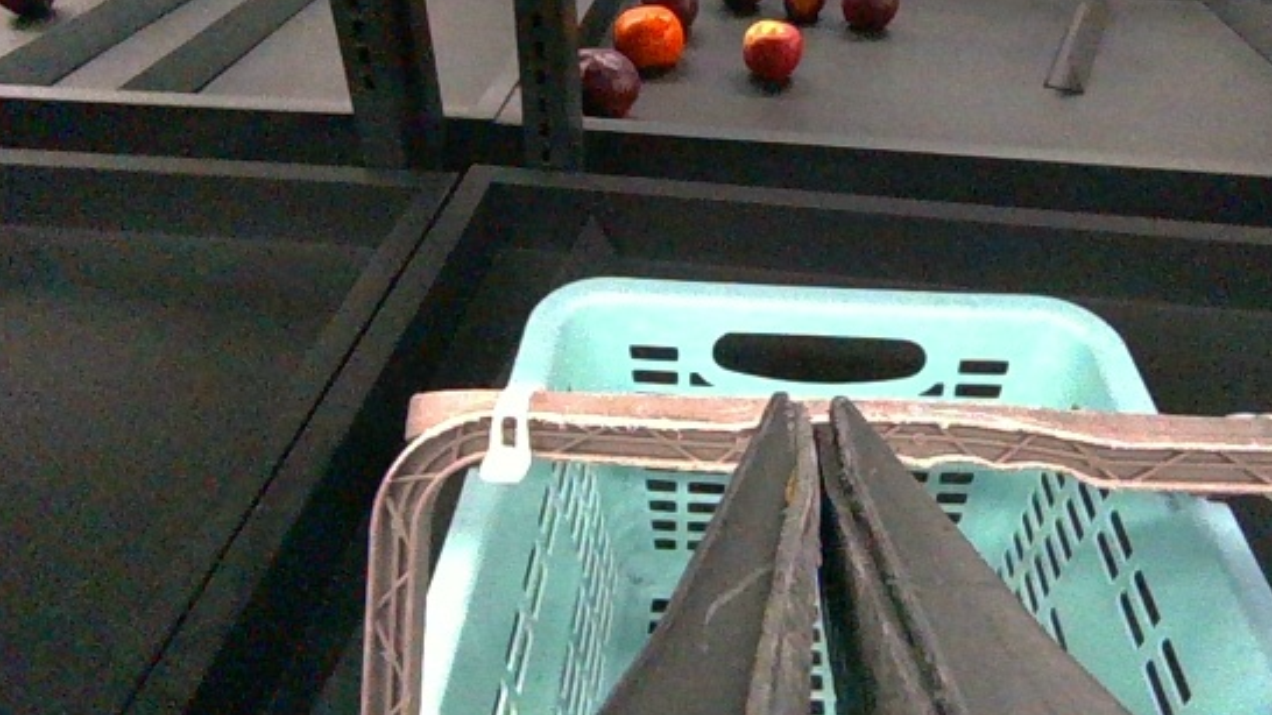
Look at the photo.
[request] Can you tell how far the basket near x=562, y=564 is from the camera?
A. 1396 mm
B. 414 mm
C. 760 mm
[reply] B
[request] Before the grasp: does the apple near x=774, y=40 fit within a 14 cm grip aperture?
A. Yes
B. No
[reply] A
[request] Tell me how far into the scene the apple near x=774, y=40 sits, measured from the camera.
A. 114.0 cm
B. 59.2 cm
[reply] A
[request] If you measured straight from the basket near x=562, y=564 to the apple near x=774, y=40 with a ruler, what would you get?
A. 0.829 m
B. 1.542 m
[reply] A
